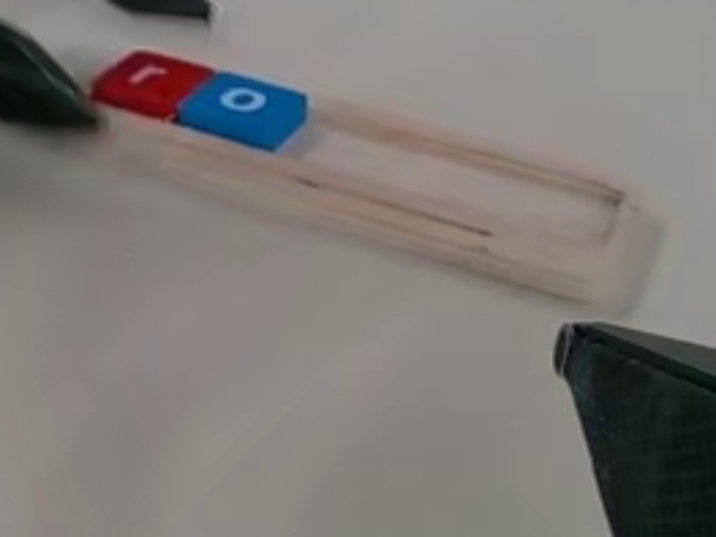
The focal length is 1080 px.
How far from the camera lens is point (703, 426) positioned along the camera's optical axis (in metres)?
0.085

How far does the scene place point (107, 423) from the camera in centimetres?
23.6

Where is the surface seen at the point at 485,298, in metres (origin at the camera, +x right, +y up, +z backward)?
(0.032, -0.008, -0.292)

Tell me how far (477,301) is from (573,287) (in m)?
0.028

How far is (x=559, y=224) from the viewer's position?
32.9 centimetres

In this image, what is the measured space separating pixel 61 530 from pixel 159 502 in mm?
21

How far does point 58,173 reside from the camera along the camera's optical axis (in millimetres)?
329

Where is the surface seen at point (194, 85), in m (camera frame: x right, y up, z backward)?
(-0.055, 0.061, -0.359)

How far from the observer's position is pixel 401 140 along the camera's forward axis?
0.363 metres

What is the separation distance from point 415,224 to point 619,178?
2.86 inches

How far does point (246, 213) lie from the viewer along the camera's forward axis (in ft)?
1.049

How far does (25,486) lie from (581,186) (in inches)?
7.88

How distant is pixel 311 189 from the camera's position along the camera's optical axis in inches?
13.14

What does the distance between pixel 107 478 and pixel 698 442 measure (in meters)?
0.161

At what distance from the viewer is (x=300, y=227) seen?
0.315 m

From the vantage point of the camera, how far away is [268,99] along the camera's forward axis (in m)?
0.358

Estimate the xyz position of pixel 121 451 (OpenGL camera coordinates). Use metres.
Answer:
(-0.052, -0.040, -0.230)

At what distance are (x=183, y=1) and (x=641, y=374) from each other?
1.067 ft
